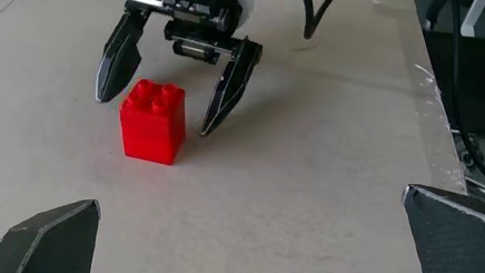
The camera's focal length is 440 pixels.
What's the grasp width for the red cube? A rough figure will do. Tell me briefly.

The estimated width of the red cube is 0.04 m.

